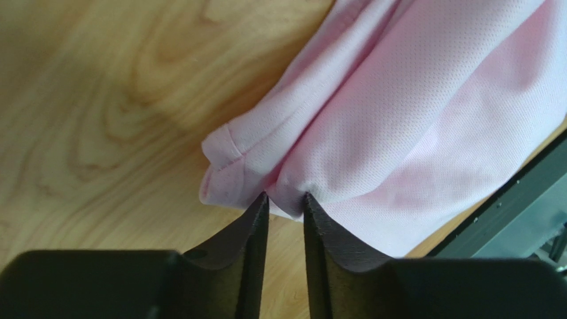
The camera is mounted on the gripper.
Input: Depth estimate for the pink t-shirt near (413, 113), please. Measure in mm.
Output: I'd estimate 129 millimeters.
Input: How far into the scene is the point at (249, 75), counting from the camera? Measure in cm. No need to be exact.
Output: Somewhere near 12 centimeters.
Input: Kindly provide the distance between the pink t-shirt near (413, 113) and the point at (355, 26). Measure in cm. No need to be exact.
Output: Straight line: 5 centimeters.
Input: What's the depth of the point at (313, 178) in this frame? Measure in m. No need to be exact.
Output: Around 0.14 meters.
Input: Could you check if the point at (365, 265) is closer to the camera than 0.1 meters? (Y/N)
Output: Y.
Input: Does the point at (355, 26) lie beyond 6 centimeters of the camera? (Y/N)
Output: Y.
